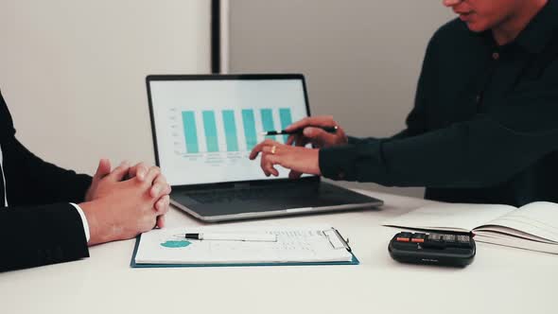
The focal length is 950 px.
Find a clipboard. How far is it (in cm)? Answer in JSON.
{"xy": [328, 234], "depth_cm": 141.3}
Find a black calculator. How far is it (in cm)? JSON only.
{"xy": [433, 248], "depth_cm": 132.1}
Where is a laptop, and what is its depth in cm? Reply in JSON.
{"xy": [227, 142], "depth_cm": 179.4}
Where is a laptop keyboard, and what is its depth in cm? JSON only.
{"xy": [248, 194], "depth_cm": 170.8}
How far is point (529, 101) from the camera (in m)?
1.65
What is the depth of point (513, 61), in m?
1.79
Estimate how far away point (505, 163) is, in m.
1.61
